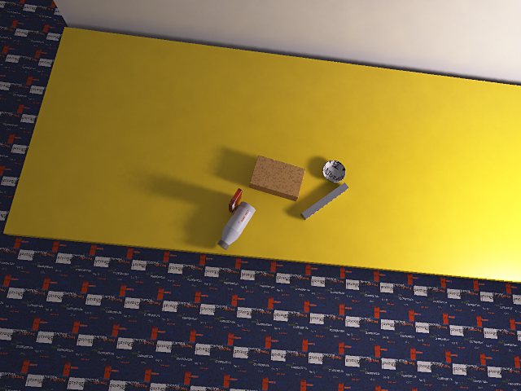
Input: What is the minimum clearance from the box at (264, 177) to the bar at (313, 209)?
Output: About 4 cm
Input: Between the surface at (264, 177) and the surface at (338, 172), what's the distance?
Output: About 23 cm
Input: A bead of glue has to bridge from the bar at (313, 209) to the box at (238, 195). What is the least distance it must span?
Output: About 17 cm
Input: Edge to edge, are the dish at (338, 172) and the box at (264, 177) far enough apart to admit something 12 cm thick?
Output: No
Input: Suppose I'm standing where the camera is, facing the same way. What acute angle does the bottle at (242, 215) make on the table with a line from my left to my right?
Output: About 59 degrees
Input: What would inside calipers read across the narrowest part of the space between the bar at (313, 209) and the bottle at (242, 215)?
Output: About 13 cm
